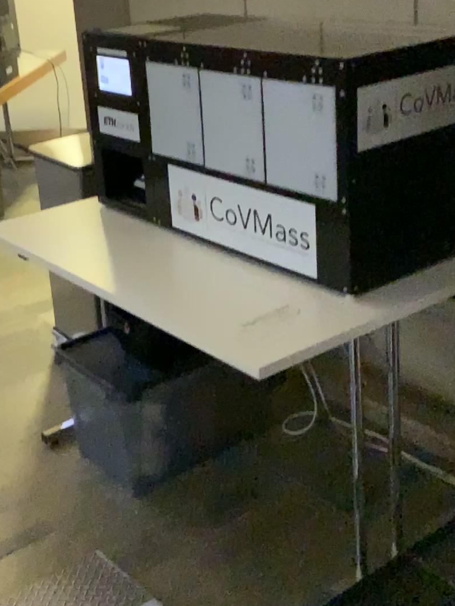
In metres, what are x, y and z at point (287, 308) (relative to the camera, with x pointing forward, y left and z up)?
(1.94, -0.13, -0.01)

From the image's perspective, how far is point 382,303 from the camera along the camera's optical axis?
6.46 ft

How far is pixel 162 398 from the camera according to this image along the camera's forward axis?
8.43ft

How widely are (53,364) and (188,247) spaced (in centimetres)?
70

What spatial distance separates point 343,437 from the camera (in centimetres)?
280

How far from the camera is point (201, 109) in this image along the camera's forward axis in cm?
221

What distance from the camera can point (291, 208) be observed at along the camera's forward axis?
2.04 meters

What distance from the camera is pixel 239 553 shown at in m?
2.34

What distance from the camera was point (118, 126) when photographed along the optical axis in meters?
2.52

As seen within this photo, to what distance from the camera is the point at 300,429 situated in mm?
2883

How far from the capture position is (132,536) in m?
2.42

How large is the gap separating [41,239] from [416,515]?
1212mm

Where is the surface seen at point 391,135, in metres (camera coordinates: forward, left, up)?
(1.92, -0.35, 0.35)

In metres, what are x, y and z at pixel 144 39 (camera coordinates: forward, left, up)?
(2.30, 0.21, 0.67)
